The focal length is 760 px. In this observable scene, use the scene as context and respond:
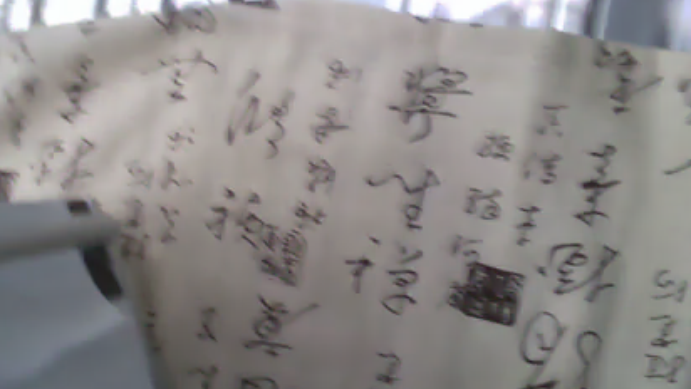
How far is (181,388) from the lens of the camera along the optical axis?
43.6 centimetres

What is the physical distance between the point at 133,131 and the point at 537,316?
0.820 feet

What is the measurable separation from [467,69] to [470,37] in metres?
0.02

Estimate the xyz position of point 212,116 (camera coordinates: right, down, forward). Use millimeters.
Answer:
(-77, -45, 434)

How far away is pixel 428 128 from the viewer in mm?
424

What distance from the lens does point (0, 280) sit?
288 mm

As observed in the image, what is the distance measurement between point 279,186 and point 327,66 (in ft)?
0.24

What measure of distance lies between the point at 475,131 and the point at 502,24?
0.06 metres

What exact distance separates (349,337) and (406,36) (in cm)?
17.2

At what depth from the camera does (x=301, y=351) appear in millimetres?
429

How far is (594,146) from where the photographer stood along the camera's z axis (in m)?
0.42

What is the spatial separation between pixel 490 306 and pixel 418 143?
0.10 metres

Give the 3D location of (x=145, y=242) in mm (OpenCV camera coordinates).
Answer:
(-117, 28, 436)

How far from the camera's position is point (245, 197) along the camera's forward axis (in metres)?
0.43

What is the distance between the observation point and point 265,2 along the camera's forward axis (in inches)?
16.91

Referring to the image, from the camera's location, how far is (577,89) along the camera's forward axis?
0.41 m

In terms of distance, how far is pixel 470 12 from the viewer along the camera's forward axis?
428mm

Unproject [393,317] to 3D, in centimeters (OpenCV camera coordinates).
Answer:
(2.7, 6.9, 42.7)
